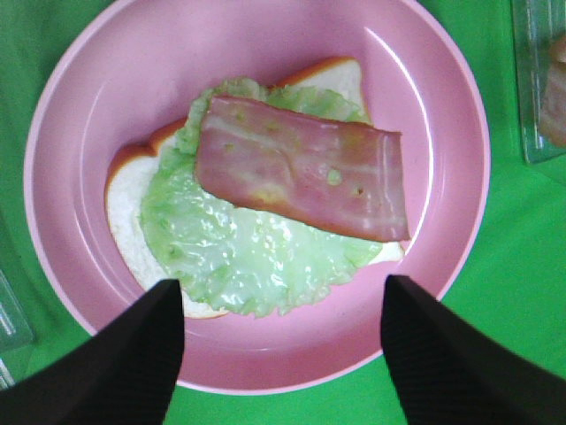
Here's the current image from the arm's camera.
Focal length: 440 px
the pink meat strip width, estimated: 1.7 inches.
the pink meat strip longest dimension: 3.4 inches.
the bread slice depth (from camera): 7.7 inches.
the pink meat strip located at (301, 169) / the bread slice located at (133, 213) distance: 3.1 inches.
